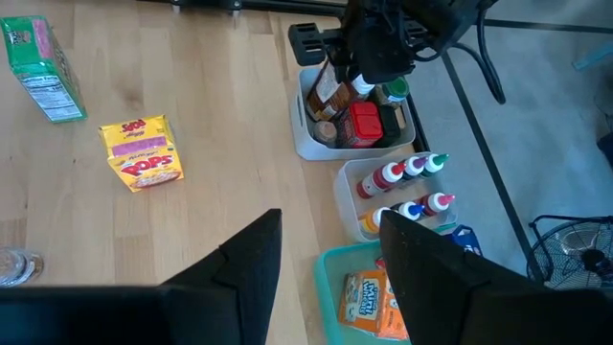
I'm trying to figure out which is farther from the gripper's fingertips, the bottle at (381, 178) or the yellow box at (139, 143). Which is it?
bottle
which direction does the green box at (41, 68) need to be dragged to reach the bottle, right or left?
right
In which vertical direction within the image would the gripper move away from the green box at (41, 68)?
down
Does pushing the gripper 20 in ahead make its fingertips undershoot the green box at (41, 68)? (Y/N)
N
